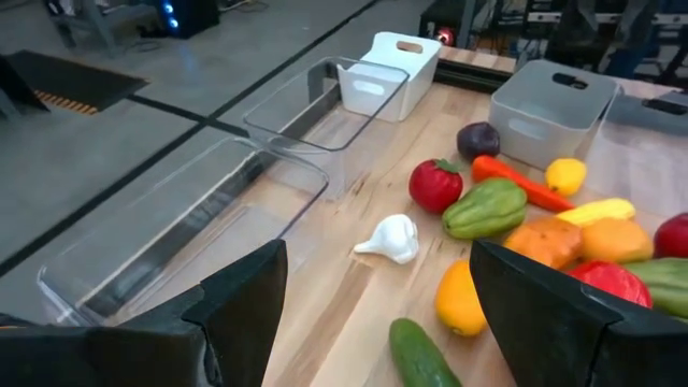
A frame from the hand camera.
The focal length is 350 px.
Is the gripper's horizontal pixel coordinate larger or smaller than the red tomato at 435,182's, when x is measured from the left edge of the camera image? smaller
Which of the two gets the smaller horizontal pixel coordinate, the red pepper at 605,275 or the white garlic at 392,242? the white garlic
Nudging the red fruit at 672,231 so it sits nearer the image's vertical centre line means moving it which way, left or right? left
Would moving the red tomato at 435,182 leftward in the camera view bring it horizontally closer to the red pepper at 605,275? no
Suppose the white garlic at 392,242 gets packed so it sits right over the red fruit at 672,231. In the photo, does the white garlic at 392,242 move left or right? right
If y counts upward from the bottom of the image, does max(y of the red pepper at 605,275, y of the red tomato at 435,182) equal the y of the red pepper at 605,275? no
